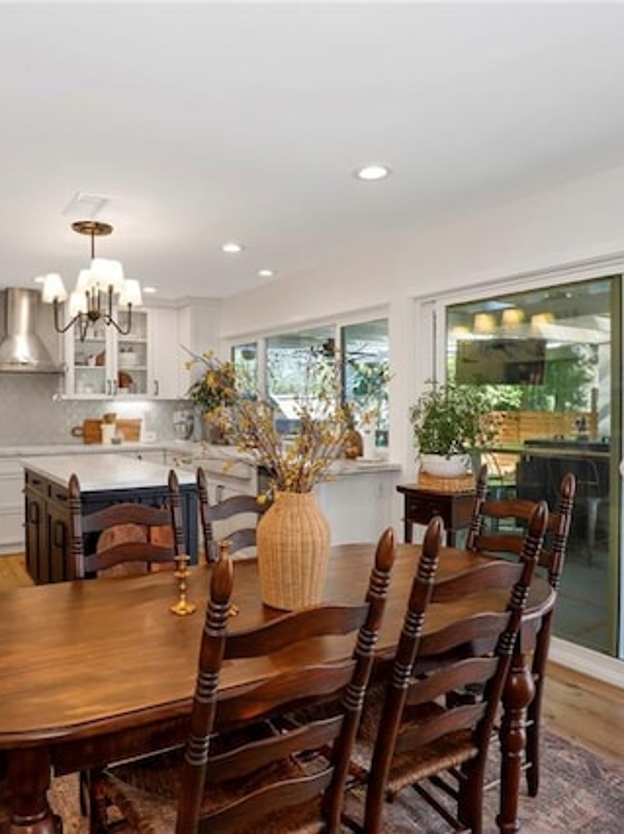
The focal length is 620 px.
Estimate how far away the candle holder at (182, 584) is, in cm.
179.8
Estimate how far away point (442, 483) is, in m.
3.541
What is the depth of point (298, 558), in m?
1.748
